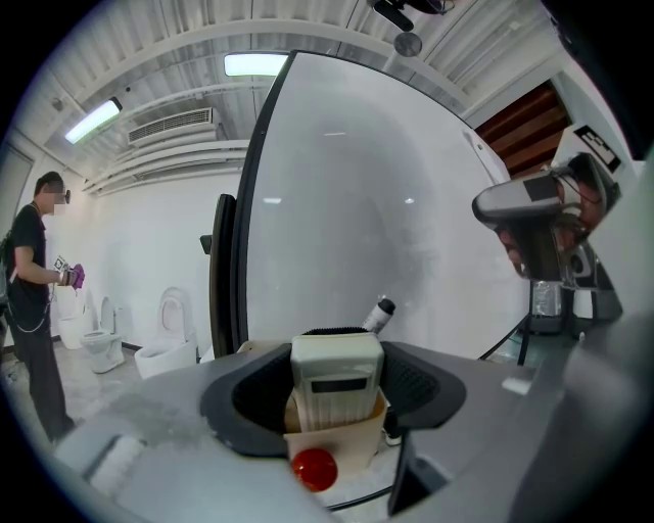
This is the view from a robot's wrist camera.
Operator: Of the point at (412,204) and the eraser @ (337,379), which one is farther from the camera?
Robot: The point at (412,204).
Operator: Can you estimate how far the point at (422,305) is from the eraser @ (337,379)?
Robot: 212 mm.
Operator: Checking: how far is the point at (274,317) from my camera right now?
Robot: 165 mm.
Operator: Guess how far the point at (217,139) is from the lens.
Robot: 1346 mm.
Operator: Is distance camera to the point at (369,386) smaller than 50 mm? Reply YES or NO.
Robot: NO.
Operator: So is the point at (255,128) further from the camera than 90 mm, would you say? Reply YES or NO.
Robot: YES.
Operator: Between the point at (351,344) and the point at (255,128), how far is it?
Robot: 300 mm.
